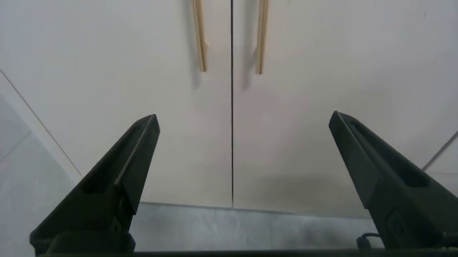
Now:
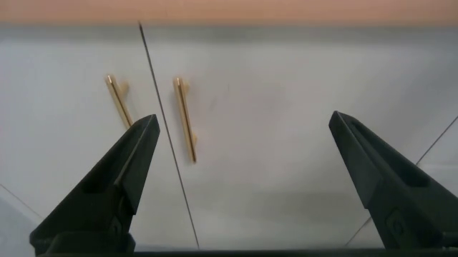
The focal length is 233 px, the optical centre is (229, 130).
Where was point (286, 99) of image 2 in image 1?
out of view
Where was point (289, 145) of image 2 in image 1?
[372, 50]
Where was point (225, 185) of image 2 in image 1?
[285, 114]
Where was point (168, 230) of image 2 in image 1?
[203, 187]
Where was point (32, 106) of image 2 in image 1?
out of view
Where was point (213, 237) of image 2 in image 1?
[249, 197]
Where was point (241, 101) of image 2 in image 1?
out of view
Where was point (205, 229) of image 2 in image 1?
[244, 184]
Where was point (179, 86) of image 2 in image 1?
out of view
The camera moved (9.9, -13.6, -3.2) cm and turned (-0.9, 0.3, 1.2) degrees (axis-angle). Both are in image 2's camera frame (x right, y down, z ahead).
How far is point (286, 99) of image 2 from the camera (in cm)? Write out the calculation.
In image 1: out of view, so can't triangulate
Depth ≈ 27.7 cm
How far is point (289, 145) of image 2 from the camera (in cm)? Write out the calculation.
In image 1: (372, 50)
Lens distortion: small
Corrected for the turn = (372, 50) rotated by (0.9, -0.3, -1.2) degrees = (369, 43)
Parallax in y = 43 − 145 = -102 px
Pixels from centre = 43 − 130 = -87 px
Depth = (focal length × move down − pixels from centre × move ahead) / parallax = (233 × (-13.6) − (-87) × (-3.2)) / (-102) = (-3168.8 − 278.4) / (-102) = -3447.2 / (-102) = 33.8 cm
